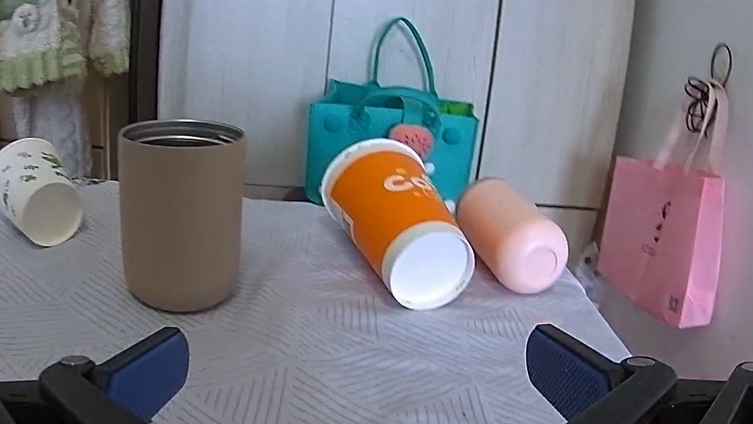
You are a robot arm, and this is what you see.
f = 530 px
If I tell you to grab whichever is farther right in the image, which do you take, the pink bottle at (513, 244) or the orange paper cup?
the pink bottle

Which direction word would guide someone correctly about where the pink bottle at (513, 244) is relative to the orange paper cup, left or right?
right

With the gripper at the image centre, which of its sides is less likely to bump the pink paper bag at (664, 242), left or right?
left

Which vertical edge of the picture, left or right, is nearest to the pink paper bag at (664, 242)?
right

